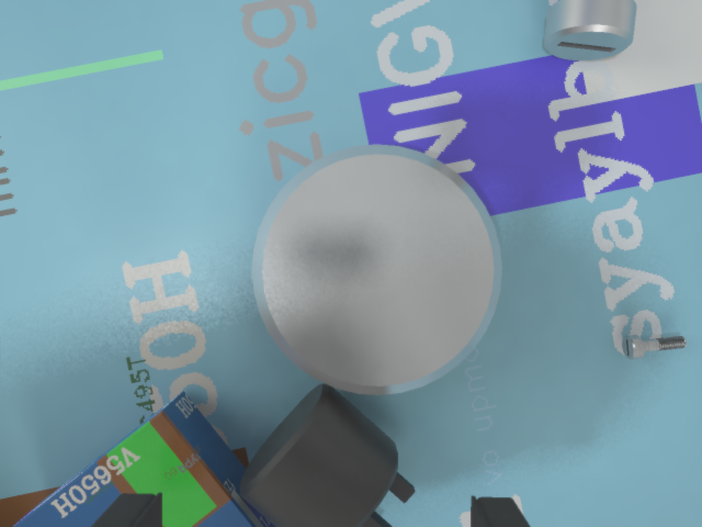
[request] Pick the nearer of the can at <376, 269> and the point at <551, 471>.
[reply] can at <376, 269>
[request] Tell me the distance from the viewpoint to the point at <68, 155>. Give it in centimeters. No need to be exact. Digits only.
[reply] 21
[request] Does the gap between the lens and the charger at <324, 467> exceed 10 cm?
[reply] yes
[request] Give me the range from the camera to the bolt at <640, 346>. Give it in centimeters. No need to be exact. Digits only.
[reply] 21
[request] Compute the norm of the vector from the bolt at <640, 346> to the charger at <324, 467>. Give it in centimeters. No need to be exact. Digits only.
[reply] 13
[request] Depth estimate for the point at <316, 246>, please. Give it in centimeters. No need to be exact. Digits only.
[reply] 18
